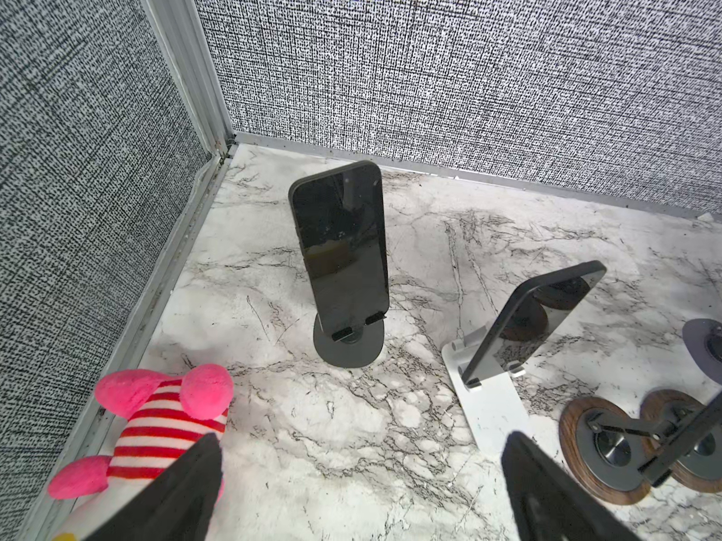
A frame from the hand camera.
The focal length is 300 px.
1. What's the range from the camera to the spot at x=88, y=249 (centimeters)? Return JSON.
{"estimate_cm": 32.6}
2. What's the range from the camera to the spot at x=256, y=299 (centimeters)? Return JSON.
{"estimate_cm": 36.4}
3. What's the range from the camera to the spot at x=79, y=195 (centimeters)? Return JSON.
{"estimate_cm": 30.9}
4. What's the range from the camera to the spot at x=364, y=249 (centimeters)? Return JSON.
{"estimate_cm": 25.5}
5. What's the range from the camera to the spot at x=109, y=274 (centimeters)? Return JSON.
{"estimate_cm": 35.8}
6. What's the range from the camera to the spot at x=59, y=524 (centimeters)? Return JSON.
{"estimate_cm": 29.6}
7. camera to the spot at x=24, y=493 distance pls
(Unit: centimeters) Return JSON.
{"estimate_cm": 28.7}
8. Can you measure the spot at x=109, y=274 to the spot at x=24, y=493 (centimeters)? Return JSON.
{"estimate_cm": 21.0}
